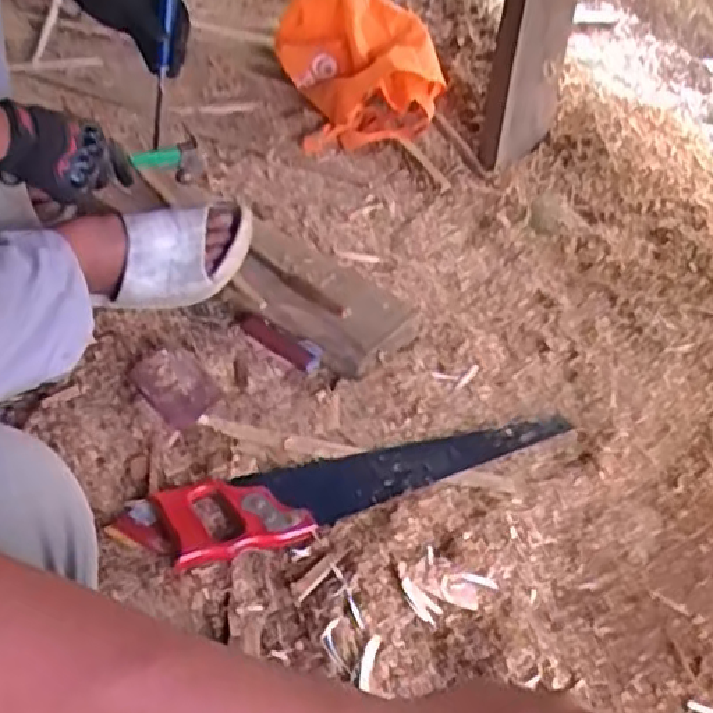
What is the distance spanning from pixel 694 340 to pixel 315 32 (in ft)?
2.603

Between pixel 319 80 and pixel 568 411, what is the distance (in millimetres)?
746

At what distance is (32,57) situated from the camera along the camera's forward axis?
138.2cm

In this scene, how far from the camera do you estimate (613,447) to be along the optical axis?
923 millimetres

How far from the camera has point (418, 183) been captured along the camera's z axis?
1.298 metres

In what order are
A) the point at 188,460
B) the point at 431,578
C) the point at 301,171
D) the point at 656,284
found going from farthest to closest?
the point at 301,171 > the point at 656,284 > the point at 188,460 > the point at 431,578

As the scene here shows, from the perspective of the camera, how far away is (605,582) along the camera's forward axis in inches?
31.99

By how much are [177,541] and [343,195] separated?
0.637 m

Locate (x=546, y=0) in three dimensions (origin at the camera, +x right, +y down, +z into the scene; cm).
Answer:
(25.5, -47.7, 111.0)

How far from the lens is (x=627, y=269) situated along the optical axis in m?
1.144

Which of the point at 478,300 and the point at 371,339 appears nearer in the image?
the point at 371,339

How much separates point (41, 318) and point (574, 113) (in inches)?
35.35

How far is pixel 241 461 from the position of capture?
2.840 ft

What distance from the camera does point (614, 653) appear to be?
76.3 cm

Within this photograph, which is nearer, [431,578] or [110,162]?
[431,578]

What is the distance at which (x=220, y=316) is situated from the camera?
1020 millimetres

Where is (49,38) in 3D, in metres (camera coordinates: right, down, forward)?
(-0.526, -0.545, 1.431)

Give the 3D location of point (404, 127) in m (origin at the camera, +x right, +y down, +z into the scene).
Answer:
(0.078, -0.371, 1.349)

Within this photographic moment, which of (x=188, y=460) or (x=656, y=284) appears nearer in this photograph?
(x=188, y=460)

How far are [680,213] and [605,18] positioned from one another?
1630 mm

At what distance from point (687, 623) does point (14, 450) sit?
652 mm

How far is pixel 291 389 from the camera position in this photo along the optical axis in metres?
0.960

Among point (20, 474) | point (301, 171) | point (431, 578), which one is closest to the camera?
point (20, 474)
